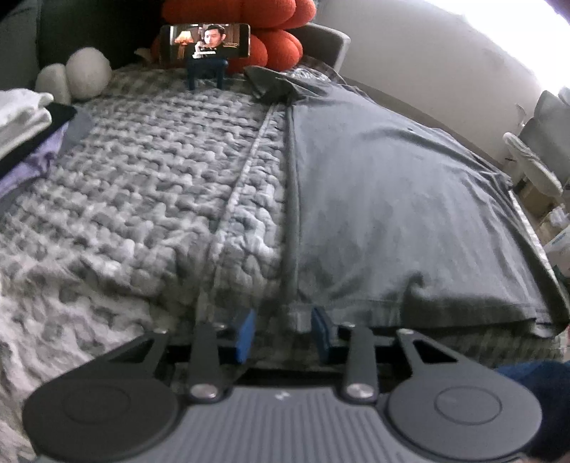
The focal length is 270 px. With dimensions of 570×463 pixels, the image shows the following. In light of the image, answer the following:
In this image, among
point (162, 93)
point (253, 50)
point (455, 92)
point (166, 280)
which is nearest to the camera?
point (166, 280)

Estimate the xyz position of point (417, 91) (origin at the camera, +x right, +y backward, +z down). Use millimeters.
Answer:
(1168, -1761, -1371)

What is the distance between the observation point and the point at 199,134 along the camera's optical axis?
319 millimetres

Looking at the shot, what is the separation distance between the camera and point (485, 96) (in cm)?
149.4

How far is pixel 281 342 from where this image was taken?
0.679 ft

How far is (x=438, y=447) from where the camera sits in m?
0.038

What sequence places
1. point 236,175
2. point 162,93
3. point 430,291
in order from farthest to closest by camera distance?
point 162,93, point 236,175, point 430,291

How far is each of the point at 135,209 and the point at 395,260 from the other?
0.819 feet

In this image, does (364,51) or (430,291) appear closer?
(430,291)

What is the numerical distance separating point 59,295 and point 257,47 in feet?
1.846

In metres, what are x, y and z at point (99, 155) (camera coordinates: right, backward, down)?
(-0.230, -0.264, -0.121)

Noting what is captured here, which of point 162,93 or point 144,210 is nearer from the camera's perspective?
point 144,210

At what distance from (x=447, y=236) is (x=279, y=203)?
0.202 metres

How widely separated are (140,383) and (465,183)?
514 mm

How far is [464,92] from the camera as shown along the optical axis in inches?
61.71

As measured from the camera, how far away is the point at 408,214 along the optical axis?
0.277m

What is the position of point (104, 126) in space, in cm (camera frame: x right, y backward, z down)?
(-26.7, -30.6, -18.9)

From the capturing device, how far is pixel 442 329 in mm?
220

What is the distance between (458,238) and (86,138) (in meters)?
0.521

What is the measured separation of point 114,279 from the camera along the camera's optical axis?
0.170 metres

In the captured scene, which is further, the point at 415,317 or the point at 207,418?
the point at 415,317

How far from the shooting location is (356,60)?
1.750m

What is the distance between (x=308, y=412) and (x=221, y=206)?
211 mm
